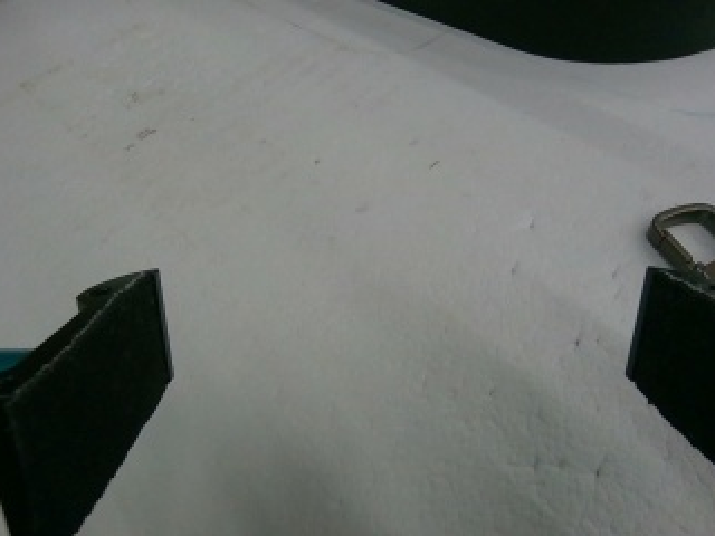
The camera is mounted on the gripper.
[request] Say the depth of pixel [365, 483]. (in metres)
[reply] 0.115 metres
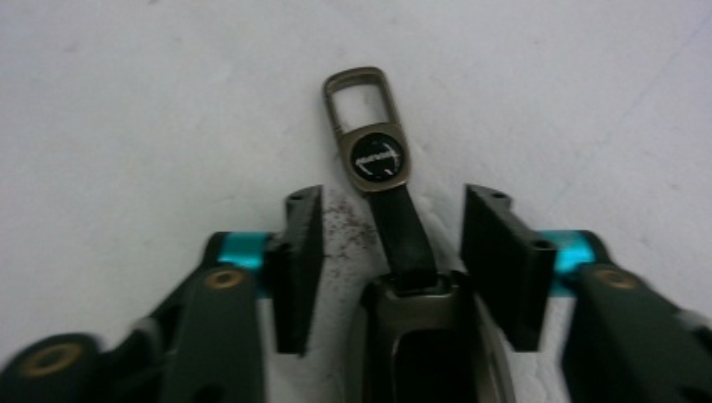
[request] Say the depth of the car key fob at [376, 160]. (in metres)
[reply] 0.106 metres
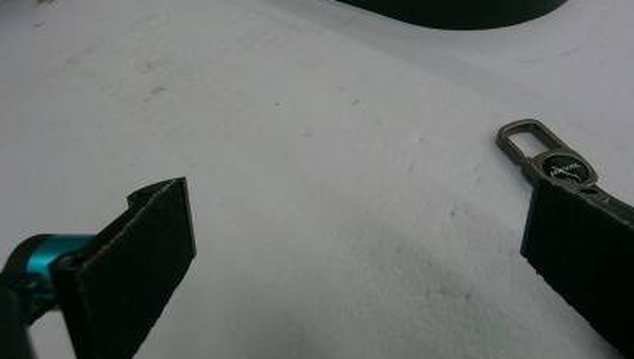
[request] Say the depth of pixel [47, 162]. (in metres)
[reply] 0.193 metres
